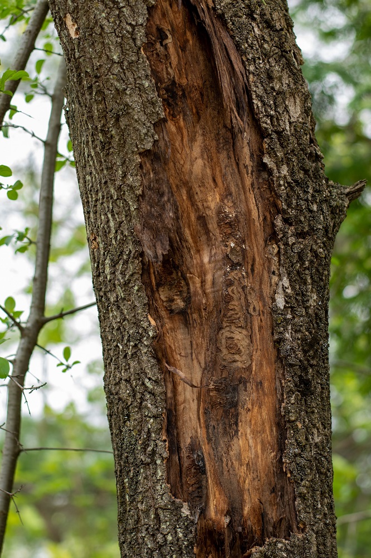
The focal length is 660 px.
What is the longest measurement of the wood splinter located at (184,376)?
5.4 cm.
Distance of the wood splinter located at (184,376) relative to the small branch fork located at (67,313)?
29.4 cm.
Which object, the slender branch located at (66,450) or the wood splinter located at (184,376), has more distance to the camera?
The slender branch.
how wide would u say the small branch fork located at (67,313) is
0.7 cm.
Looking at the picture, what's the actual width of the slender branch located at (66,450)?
0.4 cm.
